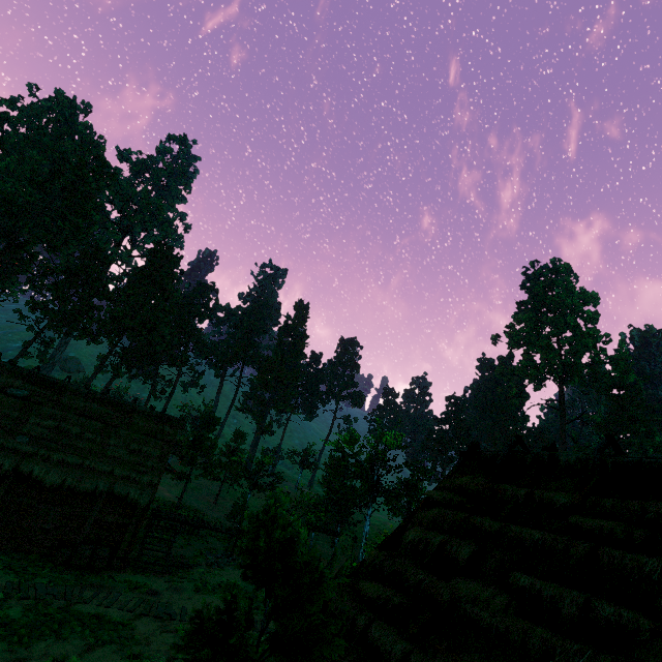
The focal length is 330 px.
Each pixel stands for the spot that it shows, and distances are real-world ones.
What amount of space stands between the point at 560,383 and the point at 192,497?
57.4m

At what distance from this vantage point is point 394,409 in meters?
67.9

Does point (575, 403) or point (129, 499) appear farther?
point (575, 403)

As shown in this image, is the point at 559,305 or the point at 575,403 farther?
the point at 575,403

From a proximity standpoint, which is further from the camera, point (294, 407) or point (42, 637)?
point (294, 407)

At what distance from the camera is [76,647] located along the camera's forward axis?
9.98m

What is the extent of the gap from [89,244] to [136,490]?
38056 millimetres

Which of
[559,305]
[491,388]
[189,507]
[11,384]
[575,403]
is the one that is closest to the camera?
[11,384]

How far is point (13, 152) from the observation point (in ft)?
160

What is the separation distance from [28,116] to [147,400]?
51.9 metres

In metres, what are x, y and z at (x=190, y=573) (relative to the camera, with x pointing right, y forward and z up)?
(-7.60, 17.95, -13.16)

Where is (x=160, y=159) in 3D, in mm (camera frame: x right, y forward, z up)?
(-35149, 68375, 35363)

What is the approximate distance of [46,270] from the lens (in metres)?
39.5

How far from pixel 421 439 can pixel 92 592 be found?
222 feet

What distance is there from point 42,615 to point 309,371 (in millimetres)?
53469

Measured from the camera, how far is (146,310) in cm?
4394

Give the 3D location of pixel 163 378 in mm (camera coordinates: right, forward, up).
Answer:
(-23941, 47438, -6745)

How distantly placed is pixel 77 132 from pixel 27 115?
6.97 m

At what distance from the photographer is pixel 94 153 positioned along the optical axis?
4475 cm

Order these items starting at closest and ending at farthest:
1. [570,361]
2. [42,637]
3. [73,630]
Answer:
[42,637], [73,630], [570,361]

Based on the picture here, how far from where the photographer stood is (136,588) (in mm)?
14773

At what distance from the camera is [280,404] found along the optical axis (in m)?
55.3

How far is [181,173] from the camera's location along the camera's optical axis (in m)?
67.6
